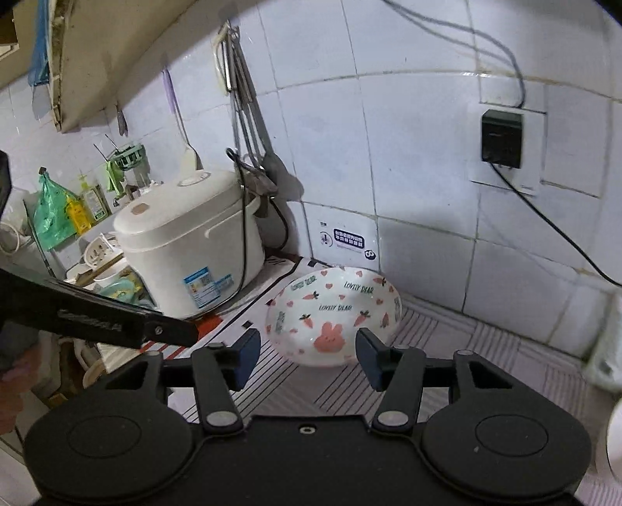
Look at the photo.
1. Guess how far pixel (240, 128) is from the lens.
About 48.4 centimetres.
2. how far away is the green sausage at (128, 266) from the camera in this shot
No green sausage in this image.
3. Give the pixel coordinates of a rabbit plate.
(333, 315)
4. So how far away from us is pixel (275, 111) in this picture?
About 42.3 centimetres.
